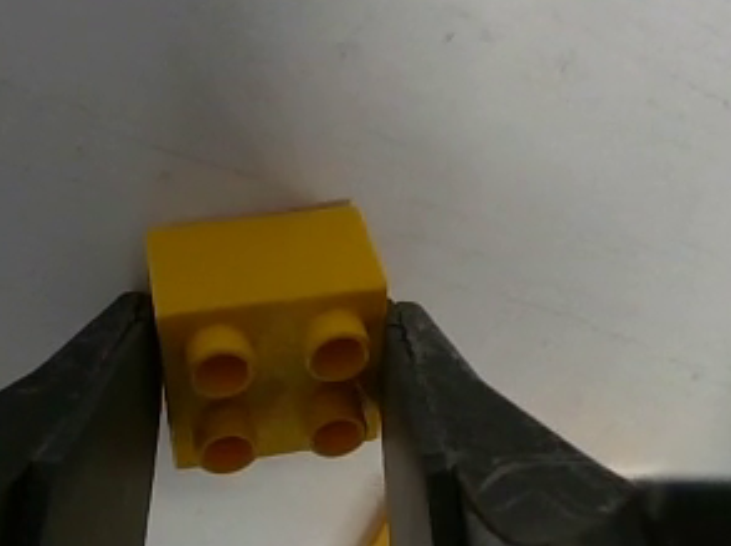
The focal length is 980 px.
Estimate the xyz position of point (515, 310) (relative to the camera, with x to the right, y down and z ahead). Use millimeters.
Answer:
(26, 6, 172)

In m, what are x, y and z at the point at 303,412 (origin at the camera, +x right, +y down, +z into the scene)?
(-0.009, 0.020, 0.141)

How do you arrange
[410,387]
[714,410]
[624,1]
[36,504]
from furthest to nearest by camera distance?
[714,410] → [624,1] → [410,387] → [36,504]

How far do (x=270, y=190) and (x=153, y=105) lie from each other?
2.2 centimetres

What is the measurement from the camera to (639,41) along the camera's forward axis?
0.14 meters

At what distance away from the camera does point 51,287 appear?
0.14m

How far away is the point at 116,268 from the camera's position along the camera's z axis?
14.3 centimetres

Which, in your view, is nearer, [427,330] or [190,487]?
[427,330]

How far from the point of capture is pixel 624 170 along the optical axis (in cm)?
15.9

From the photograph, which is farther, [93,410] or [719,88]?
[719,88]

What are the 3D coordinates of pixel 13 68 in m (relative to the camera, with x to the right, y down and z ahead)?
(-0.044, -0.026, 0.119)

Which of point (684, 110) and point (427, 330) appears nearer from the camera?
point (427, 330)

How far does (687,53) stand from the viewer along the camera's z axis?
14.8 centimetres

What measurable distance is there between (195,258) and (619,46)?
69 mm

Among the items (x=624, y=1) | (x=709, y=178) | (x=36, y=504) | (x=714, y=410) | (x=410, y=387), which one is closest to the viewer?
(x=36, y=504)

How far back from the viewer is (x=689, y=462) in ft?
0.71

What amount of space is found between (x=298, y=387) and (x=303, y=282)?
0.65 inches

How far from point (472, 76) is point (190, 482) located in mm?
88

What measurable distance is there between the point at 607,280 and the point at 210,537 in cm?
8.8

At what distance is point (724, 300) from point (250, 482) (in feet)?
0.31

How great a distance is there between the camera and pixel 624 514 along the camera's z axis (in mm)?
41

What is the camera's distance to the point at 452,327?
0.17 m

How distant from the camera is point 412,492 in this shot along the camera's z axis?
101 mm
